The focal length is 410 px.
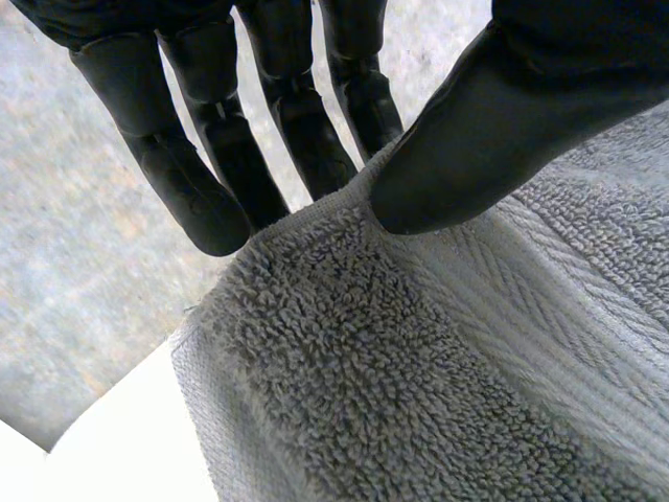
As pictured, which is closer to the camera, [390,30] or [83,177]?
[83,177]

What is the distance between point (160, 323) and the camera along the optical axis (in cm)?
55.3

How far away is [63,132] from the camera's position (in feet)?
1.574

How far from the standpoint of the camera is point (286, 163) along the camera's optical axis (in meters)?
0.603

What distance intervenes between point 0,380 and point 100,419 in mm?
135

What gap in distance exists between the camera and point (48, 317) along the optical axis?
1.632ft

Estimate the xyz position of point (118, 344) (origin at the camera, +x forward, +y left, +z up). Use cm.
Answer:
(53.4, 28.4, -11.8)

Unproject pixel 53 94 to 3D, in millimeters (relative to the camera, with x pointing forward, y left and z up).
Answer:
(471, 326, 185)

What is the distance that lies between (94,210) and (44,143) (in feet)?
0.297

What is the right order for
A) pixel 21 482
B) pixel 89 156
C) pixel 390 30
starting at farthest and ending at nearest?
pixel 390 30 > pixel 89 156 > pixel 21 482

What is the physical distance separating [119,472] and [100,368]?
0.727 feet

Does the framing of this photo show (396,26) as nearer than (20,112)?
No

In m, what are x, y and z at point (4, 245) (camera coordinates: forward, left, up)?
(0.470, 0.382, 0.011)

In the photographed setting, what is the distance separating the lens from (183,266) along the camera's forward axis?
0.558 m

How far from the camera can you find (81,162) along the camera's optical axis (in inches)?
19.35

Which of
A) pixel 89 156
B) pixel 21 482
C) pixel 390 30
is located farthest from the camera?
pixel 390 30

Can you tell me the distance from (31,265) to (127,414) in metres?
0.215

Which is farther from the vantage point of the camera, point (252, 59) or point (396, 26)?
point (396, 26)

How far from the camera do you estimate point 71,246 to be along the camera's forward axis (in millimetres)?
498

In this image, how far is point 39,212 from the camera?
18.90 inches

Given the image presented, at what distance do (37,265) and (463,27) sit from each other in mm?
744

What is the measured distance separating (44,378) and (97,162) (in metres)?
0.274

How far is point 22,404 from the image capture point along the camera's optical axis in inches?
19.53
